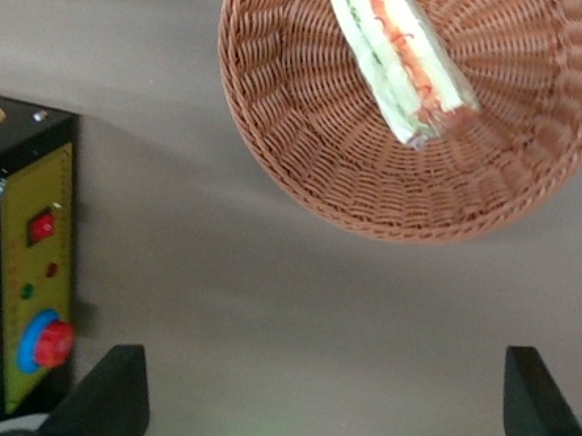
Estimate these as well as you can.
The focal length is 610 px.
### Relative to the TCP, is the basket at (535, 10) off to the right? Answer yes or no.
yes

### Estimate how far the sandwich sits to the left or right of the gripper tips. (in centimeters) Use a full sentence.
Lining my fingers up with the sandwich takes a sideways move of 3.0 cm to the right.

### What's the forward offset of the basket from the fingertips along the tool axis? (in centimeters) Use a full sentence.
In the pointing direction, the distance still to close between the jaws and the basket is 32.1 cm.

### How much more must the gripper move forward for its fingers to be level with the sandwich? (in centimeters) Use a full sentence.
The forward offset of the sandwich from the gripper's fingertips along the tool axis is 25.1 cm.

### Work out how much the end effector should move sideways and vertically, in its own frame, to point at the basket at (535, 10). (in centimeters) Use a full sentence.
The alignment correction needed for the basket at (535, 10) in the gripper's frame is 13.5 cm to the right and 11.5 cm up.

